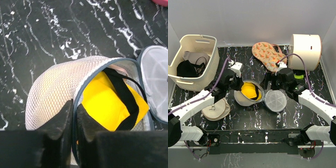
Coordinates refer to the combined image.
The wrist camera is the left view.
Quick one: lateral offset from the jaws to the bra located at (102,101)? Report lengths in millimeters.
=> Close to 36 mm right.
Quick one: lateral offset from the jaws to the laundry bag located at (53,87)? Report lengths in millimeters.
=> Close to 25 mm left.
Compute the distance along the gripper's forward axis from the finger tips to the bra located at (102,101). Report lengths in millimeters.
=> 30 mm in the pointing direction.
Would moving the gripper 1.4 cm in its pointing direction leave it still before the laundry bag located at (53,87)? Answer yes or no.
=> yes
